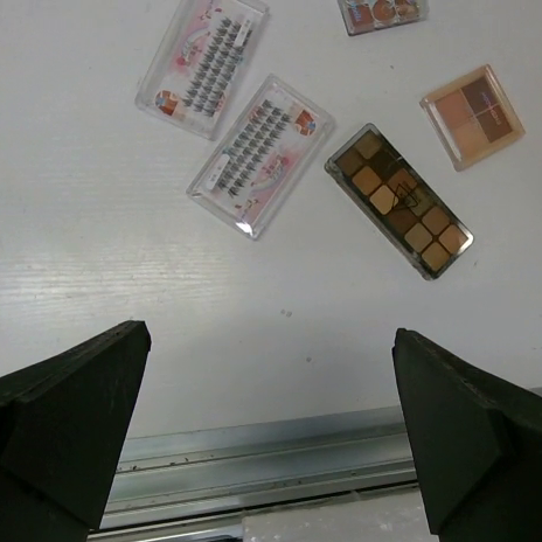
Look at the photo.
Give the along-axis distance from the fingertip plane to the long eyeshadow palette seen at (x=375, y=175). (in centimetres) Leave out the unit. 22.3
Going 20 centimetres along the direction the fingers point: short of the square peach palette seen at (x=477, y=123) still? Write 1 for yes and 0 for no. 1
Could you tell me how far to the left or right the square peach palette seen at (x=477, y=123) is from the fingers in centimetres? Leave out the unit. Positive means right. +16.6
